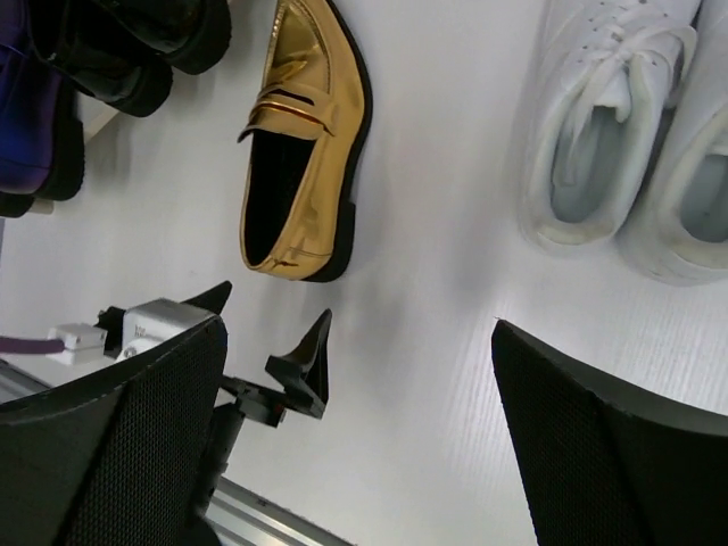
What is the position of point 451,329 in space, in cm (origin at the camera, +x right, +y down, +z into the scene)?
(7.6, 5.0, 39.6)

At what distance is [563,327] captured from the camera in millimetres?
359

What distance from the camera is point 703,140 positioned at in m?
0.243

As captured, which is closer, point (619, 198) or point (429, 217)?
point (619, 198)

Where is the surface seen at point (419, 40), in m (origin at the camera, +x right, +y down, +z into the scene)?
(0.049, -0.212, 0.404)

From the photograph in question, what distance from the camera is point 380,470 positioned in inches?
16.77

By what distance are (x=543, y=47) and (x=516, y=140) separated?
3.04 inches

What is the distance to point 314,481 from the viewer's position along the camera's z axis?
456 mm

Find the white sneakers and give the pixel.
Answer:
[603,125]

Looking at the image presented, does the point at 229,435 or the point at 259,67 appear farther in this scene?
the point at 259,67

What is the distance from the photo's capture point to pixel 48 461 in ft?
0.214

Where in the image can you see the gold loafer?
(300,159)

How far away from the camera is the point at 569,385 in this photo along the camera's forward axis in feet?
0.302

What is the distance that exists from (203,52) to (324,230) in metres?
0.196

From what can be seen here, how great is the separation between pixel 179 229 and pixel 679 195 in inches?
19.00

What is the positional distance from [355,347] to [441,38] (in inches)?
11.63

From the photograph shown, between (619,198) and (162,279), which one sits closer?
(619,198)

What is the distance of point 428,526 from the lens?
408 mm

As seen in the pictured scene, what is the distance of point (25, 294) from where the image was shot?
64.7 centimetres
